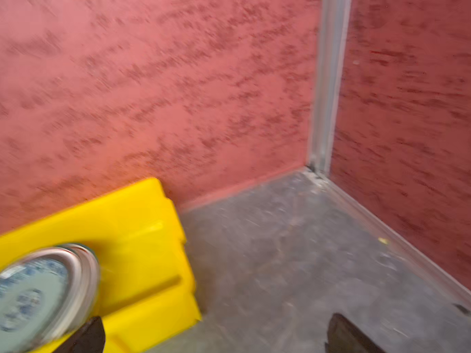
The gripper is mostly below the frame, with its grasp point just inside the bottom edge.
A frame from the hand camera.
1. How far is the yellow plastic bin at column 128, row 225 from where the picture was taken (centimetres)? Round it.
~45 centimetres
2. right shift needed to reach the yellow plastic bin? True or false?
false
